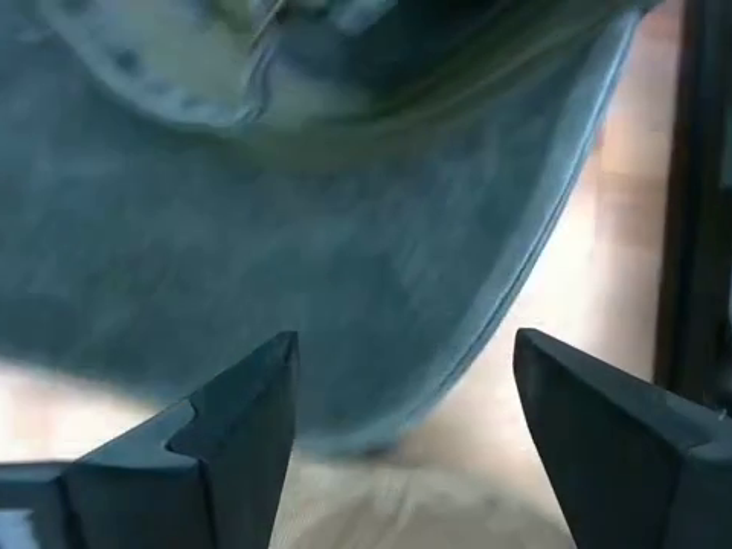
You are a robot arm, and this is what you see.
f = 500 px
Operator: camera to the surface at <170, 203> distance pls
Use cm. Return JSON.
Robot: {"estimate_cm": 14.0}
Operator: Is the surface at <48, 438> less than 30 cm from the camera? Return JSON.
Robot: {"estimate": true}
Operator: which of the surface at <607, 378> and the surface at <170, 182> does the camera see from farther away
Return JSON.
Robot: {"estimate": "surface at <170, 182>"}
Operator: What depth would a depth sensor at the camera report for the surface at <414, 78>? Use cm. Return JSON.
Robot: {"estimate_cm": 14.7}
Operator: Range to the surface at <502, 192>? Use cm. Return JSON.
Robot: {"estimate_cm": 14.5}
